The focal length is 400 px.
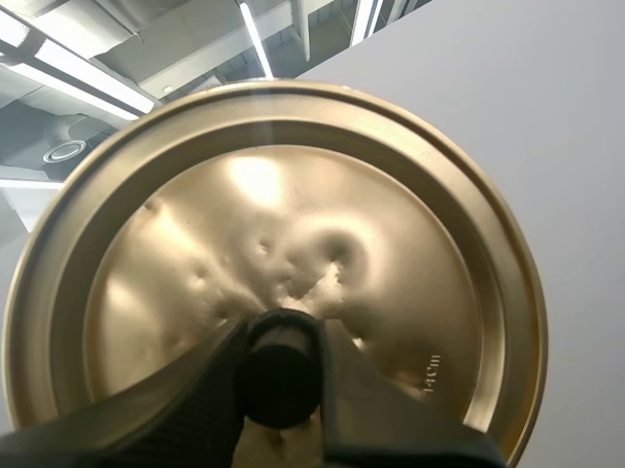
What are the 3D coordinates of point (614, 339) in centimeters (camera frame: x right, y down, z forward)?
(23.9, 8.4, 30.6)

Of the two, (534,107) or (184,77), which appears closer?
(534,107)

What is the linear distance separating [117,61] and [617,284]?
89.15 inches

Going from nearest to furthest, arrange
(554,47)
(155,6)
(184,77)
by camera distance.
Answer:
1. (554,47)
2. (155,6)
3. (184,77)

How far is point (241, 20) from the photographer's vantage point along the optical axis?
6.616ft

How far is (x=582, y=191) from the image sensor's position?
310 mm

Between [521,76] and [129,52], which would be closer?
[521,76]

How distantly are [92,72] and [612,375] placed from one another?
2.149 meters

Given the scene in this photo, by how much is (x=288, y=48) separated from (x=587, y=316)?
2470mm

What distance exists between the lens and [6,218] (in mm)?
2021

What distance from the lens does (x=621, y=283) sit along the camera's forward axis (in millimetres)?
305

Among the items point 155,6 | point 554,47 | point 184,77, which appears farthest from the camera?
point 184,77

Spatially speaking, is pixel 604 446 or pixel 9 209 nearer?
pixel 604 446

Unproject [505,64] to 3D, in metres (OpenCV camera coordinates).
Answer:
(0.149, -0.132, 0.303)

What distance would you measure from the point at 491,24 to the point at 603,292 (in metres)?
0.227

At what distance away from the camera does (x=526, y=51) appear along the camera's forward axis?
0.992 feet

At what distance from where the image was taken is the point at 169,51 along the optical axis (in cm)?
207.6

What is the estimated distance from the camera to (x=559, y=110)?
0.307 m

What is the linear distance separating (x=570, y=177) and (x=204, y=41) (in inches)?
84.68

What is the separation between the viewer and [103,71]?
1.908 meters

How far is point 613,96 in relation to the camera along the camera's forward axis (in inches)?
12.05

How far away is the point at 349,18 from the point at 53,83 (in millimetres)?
1635

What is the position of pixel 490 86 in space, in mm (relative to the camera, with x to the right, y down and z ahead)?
(138, -114, 305)
